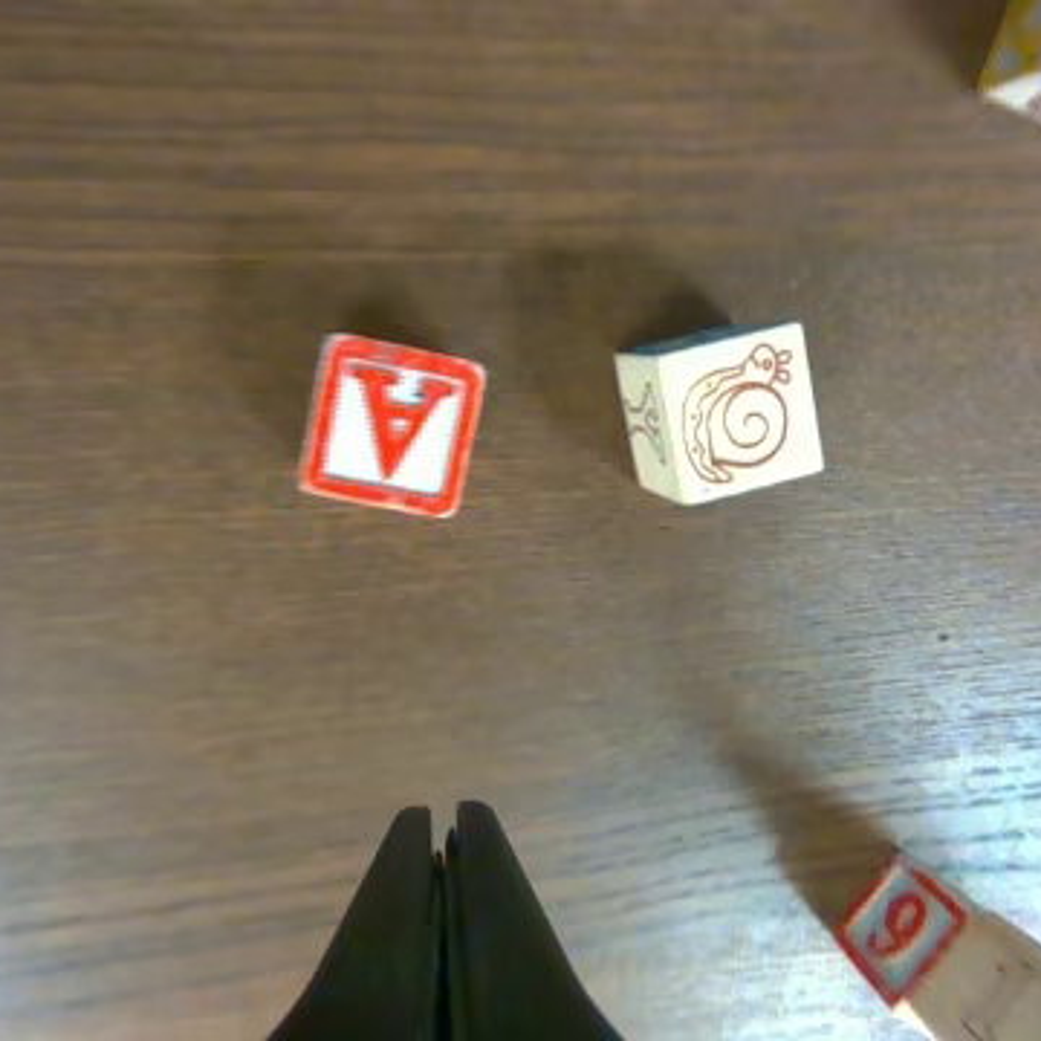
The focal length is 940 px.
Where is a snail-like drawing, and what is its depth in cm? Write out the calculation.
Location: (730, 406)
Endpoints: (730, 482), (738, 367)
Apparent size = √((738 - 730)² + (482 - 367)²) = 115 px
Real size ≈ 2.2 cm
Depth = focal length × real size / apparent size = 940 × 2.2 / 115 = 18.0 cm
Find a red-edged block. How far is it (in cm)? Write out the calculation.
Location: (397, 406)
Endpoints: (314, 410), (472, 442)
Apparent size = √((472 - 314)² + (442 - 410)²) = 161 px
Real size ≈ 3.0 cm
Depth = focal length × real size / apparent size = 940 × 3.0 / 161 = 17.5 cm
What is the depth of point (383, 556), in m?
0.211
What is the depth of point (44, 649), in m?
0.205
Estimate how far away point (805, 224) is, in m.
0.209
